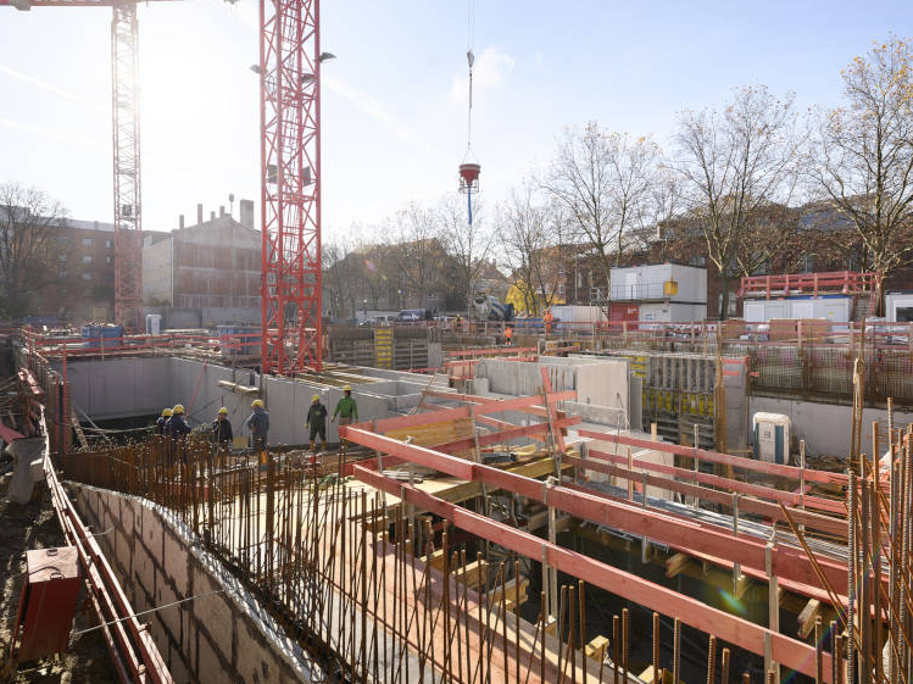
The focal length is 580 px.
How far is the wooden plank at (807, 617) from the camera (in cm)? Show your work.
Endpoints: (815, 599), (800, 638)
Actual size ≈ 38.8 cm
Size in the image = sqrt((815 - 800)^2 + (638 - 599)^2) = 42 px
Distance = focal length * actual size / size in the image = 580 * 38.8 / 42 = 535.8 cm
